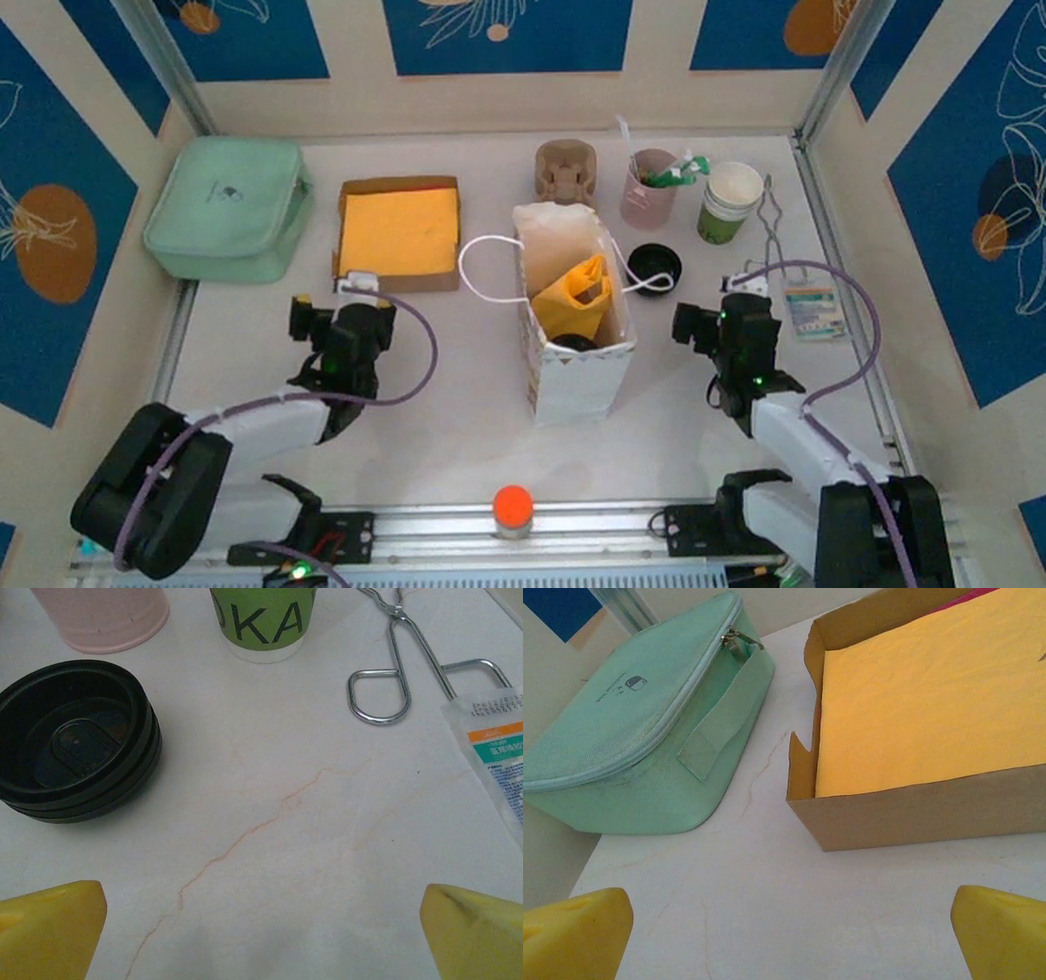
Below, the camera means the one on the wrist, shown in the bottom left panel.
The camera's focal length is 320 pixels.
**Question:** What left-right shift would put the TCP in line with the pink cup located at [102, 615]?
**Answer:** 11.3 cm to the left, roughly.

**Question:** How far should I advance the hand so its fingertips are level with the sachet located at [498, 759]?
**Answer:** About 10.5 cm, forward only.

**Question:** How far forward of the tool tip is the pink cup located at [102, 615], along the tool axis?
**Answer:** 18.1 cm in the pointing direction.

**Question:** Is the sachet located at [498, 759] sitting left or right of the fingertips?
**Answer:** Pretty sure it's right.

